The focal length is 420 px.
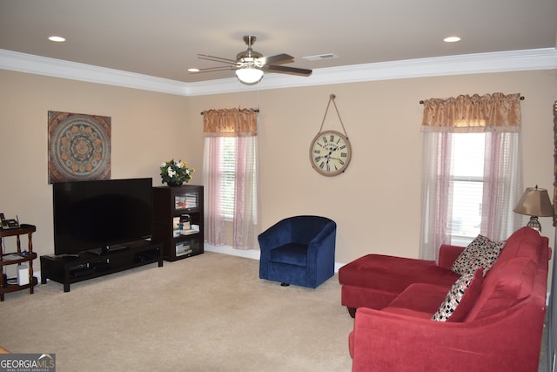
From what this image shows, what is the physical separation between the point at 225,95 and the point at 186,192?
1649mm

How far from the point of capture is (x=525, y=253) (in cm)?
267

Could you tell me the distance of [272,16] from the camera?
3.46 metres

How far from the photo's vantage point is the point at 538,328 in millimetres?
2154

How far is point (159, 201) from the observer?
6359 millimetres

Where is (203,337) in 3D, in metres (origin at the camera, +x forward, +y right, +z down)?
(3.76, -0.67, 1.34)

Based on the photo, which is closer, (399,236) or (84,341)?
(84,341)

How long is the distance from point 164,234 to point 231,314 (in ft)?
7.96

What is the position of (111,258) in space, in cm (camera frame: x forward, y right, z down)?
(550, -216, 94)

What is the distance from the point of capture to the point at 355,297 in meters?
4.06

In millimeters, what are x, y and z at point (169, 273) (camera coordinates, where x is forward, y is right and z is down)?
(5730, -1478, 1177)

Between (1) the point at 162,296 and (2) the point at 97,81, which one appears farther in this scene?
(2) the point at 97,81

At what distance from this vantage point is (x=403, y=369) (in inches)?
95.1

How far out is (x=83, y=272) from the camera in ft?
17.0

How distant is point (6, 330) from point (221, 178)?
11.8 feet

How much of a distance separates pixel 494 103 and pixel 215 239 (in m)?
4.39

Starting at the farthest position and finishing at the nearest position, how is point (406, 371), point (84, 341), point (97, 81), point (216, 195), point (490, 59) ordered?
point (216, 195), point (97, 81), point (490, 59), point (84, 341), point (406, 371)

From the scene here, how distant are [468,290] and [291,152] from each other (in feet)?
12.7

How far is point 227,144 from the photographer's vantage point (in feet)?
21.9

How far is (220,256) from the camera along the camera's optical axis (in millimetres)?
6660

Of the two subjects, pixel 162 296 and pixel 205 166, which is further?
pixel 205 166

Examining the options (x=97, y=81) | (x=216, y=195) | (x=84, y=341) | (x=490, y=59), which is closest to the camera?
(x=84, y=341)

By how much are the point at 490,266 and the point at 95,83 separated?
17.0 ft
